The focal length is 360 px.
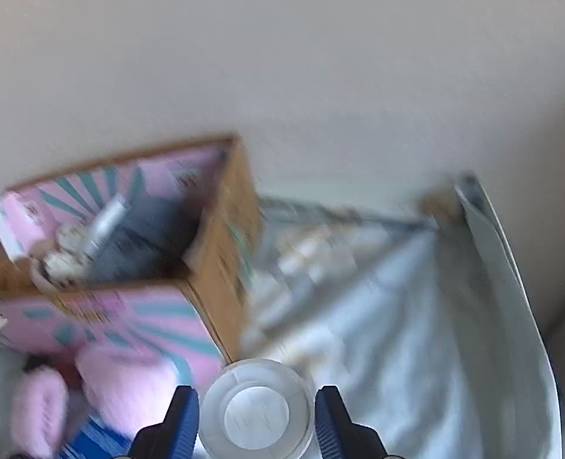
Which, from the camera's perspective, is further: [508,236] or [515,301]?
[508,236]

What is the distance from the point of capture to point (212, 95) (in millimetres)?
285

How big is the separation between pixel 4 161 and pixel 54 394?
302mm

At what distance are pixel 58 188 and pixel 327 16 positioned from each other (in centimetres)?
32.0

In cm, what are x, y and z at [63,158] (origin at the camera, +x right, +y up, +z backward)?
(-23.3, 8.8, -33.7)

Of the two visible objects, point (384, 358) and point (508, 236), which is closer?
point (384, 358)

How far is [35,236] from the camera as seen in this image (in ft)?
1.212

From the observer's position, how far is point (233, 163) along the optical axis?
0.841ft

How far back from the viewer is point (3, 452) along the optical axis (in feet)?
0.631

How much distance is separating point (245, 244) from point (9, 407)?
26.5 centimetres

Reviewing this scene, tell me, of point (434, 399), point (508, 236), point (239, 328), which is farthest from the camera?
point (508, 236)

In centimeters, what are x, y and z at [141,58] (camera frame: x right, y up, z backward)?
(-11.2, 15.0, -26.4)

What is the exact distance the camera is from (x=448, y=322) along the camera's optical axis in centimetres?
24.2

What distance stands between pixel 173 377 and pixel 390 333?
15.6 centimetres

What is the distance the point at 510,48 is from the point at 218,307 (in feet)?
0.951

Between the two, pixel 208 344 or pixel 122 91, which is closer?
pixel 208 344

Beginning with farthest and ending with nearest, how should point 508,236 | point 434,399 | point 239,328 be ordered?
point 508,236 > point 239,328 > point 434,399

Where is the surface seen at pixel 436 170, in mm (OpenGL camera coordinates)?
(137, 57, -301)

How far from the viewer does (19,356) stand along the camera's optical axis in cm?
26.8

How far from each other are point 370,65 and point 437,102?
0.061 meters

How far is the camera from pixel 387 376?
8.64 inches

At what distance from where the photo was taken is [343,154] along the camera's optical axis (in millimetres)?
309

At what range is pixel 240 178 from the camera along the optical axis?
0.902 feet
